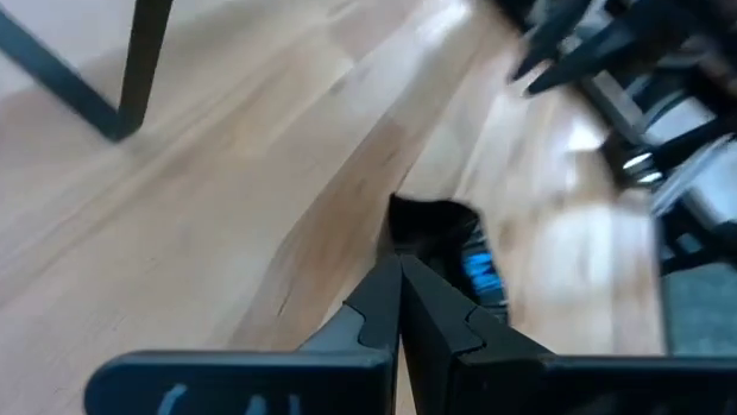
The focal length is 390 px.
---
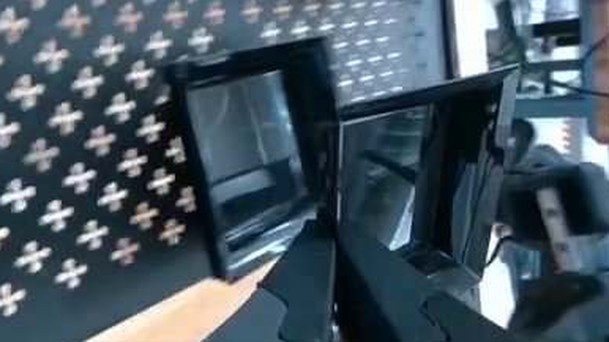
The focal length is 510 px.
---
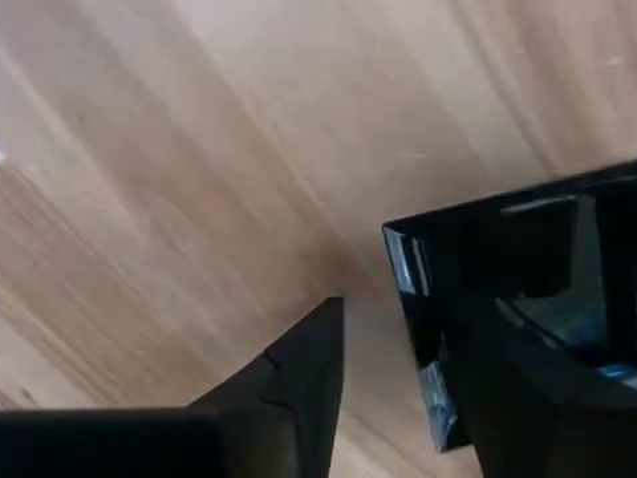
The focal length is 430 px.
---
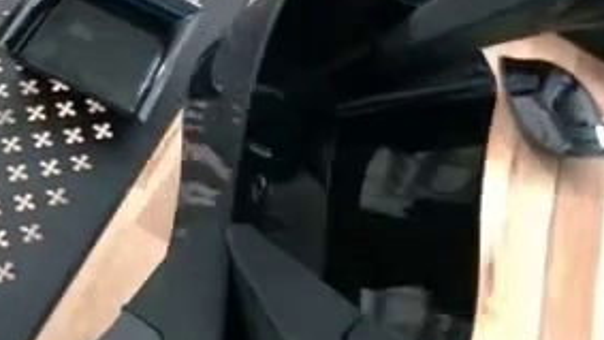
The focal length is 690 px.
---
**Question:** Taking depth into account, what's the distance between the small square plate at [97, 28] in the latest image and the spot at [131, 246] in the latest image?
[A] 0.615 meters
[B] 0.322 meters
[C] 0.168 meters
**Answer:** C

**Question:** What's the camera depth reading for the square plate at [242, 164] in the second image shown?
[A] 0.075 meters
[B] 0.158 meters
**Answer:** B

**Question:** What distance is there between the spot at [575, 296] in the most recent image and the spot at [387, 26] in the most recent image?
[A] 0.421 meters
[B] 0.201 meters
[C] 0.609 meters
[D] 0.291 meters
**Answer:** A

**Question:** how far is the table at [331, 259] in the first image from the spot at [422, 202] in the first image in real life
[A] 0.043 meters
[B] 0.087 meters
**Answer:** B

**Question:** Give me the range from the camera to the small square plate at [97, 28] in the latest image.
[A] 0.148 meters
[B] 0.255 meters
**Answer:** B

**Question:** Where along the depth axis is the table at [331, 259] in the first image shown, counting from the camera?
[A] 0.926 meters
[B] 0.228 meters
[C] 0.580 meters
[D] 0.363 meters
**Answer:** B

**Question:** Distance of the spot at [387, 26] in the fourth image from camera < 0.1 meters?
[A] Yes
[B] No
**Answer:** B

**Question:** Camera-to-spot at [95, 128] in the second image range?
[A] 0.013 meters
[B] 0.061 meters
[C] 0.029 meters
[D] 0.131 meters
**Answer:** D

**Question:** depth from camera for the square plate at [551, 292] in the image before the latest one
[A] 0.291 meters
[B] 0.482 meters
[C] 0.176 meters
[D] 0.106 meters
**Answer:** D

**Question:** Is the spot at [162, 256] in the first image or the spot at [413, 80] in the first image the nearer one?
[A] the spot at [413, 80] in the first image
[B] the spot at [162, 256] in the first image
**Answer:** B

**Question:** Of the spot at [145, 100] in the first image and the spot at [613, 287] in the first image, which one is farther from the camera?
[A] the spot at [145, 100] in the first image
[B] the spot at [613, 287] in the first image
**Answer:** B

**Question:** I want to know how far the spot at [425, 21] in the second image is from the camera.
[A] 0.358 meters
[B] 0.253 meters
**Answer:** B

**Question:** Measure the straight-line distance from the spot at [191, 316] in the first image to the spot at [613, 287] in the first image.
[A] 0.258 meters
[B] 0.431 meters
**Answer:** B

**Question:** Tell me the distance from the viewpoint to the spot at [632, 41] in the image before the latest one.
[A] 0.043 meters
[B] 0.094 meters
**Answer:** B

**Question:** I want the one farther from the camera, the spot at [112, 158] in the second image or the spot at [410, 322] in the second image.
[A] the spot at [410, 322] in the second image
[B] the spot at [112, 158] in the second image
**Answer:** B

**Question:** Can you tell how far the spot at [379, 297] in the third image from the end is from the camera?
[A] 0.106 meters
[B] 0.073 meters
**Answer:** B

